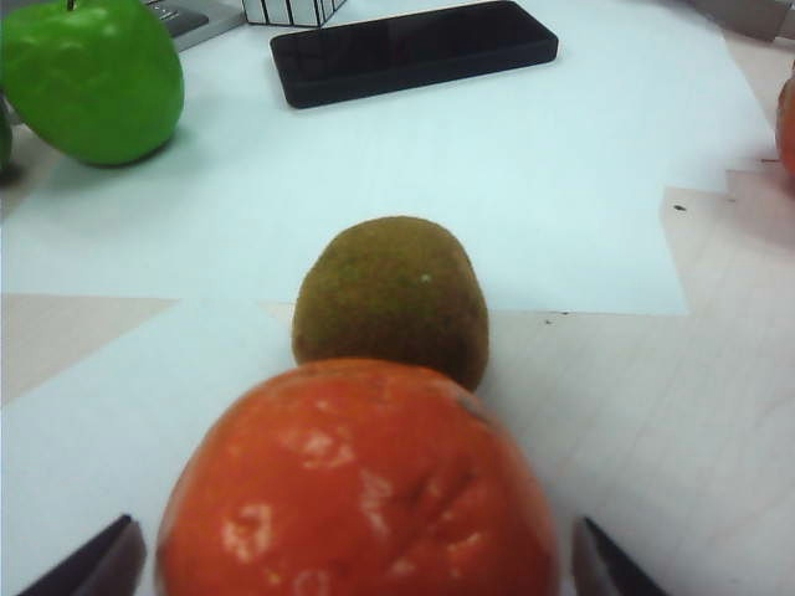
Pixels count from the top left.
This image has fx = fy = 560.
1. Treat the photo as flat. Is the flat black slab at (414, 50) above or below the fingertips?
Above.
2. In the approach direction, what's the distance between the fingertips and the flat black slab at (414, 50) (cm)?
30.7 cm.
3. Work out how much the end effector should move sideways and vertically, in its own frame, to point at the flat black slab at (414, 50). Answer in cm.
Right: 1.0 cm, then up: 4.6 cm.
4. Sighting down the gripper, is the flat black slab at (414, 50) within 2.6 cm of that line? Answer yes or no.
No.
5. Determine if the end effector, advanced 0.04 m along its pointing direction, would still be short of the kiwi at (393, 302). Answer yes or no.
Yes.
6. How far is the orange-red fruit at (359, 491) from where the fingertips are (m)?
0.017 m.
